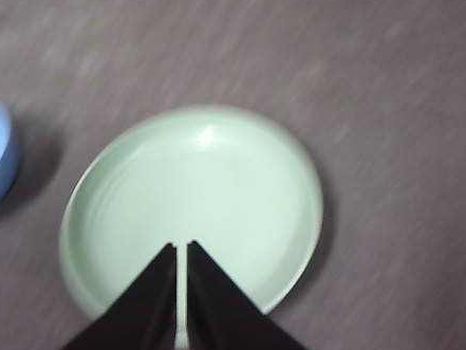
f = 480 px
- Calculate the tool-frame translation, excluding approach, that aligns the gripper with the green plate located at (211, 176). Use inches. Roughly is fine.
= right 1, down 4
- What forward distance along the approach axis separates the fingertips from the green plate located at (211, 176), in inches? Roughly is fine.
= 10
